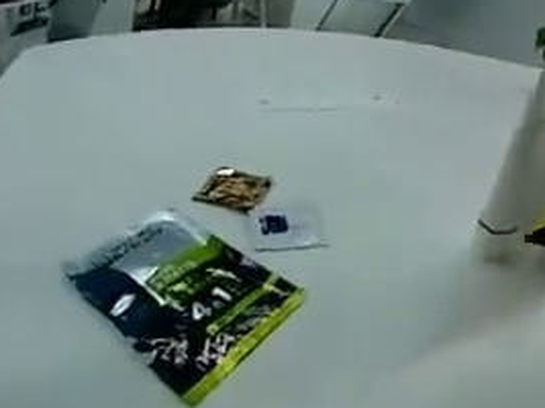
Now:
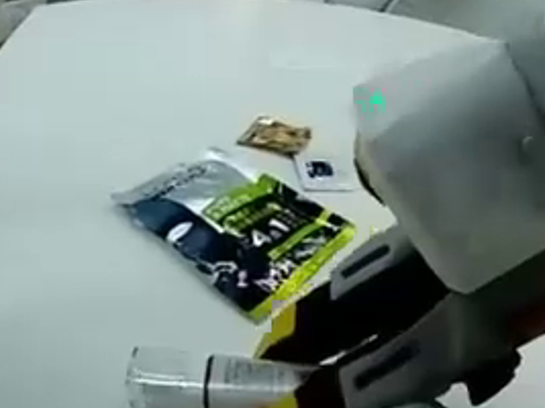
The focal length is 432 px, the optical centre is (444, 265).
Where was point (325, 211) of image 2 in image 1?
[272, 275]
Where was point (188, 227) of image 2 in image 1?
[131, 300]
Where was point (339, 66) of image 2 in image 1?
[317, 101]
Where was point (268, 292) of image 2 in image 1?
[204, 371]
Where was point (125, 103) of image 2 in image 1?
[89, 158]
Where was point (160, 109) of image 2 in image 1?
[122, 164]
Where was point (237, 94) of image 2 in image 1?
[202, 142]
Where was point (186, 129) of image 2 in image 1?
[144, 186]
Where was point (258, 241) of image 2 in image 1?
[198, 314]
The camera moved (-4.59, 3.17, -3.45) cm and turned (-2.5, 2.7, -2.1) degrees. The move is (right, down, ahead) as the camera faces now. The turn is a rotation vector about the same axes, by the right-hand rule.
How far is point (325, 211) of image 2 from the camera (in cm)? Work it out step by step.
Match in image 1: (272, 275)
Lens distortion: too large to triangulate
Depth ~ 32.9 cm
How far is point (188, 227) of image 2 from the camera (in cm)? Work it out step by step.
Match in image 1: (131, 300)
Lens distortion: too large to triangulate
Depth ~ 25.9 cm
